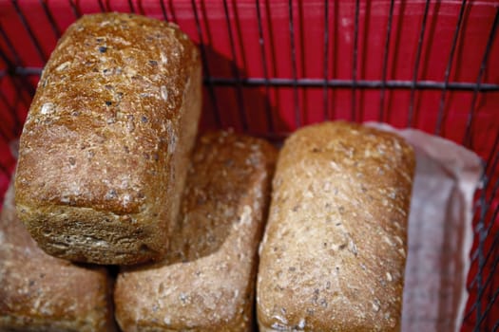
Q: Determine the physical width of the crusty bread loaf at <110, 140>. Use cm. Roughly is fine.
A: 12 centimetres
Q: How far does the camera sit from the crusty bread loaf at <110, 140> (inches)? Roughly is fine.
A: 26 inches
